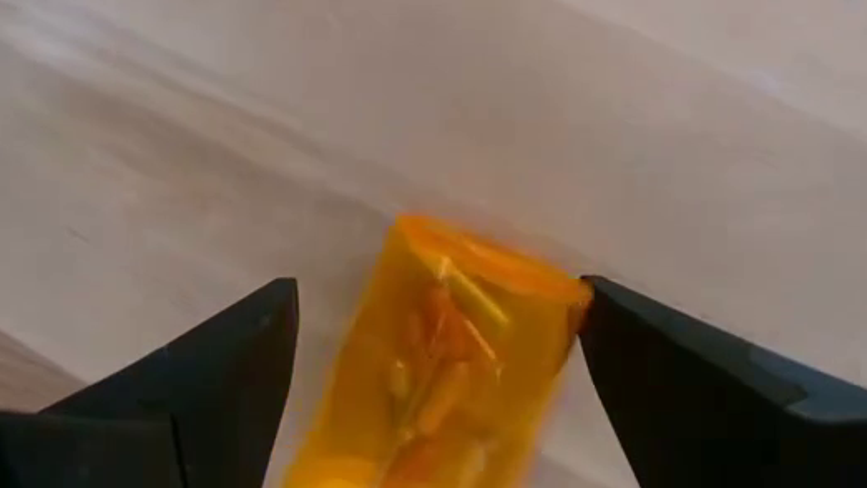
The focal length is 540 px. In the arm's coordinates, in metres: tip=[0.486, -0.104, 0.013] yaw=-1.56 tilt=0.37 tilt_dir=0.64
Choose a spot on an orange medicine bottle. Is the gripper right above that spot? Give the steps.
Orange medicine bottle: at (431, 364)
Where the gripper would land: (444, 296)
Offset right in the picture ≈ -0.001 m
Offset up in the picture ≈ -0.012 m
Picture right, in the arm's axes = (cos(yaw), sin(yaw)) = (cos(-1.56), sin(-1.56)) = (0.011, -1.000)
Picture up, in the arm's axes = (-sin(yaw), cos(yaw)) = (1.000, 0.011)
Move = offset right × picture right + offset up × picture up = -0.001 × (0.011, -1.000) + (-0.012) × (1.000, 0.011) = (-0.012, 0.001) m
New position = tip + move = (0.486, -0.104) + (-0.012, 0.001) = (0.474, -0.103) m
Distance to move = √((-0.012)² + 0.001²) = 0.012 m
Lined up (within 0.02 m)? 0.012 < 0.02, so yes
